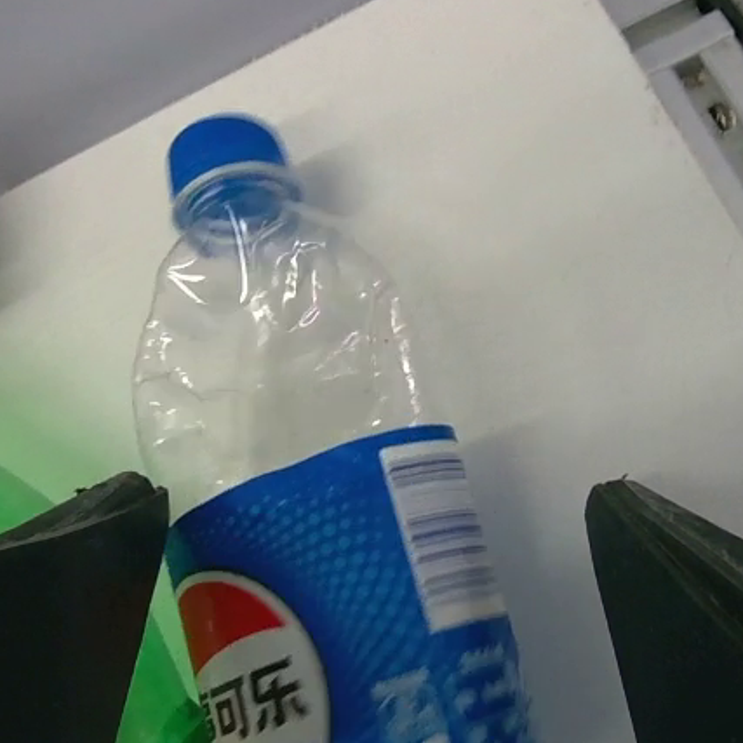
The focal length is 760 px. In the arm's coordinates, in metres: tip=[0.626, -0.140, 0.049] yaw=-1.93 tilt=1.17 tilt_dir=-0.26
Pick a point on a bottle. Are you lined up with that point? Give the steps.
Bottle: pixel (327, 554)
Spot straight below the gripper: (376, 493)
Gap right in the image: about -0.001 m
Gap up in the image: about -0.014 m
Image right, in the arm's axes = (cos(yaw), sin(yaw)) = (cos(-1.93), sin(-1.93)) = (-0.352, -0.936)
Image up, in the arm's axes = (-sin(yaw), cos(yaw)) = (0.936, -0.352)
Move = gap right * image right + gap up * image up = -0.001 * (-0.352, -0.936) + (-0.014) * (0.936, -0.352) = (-0.013, 0.006) m
Target = tip + move = (0.626, -0.140) + (-0.013, 0.006) = (0.613, -0.134) m
Distance to move = sqrt((-0.013)^2 + 0.006^2) = 0.014 m
Lined up (within 0.02 m)? 0.014 < 0.02, so yes
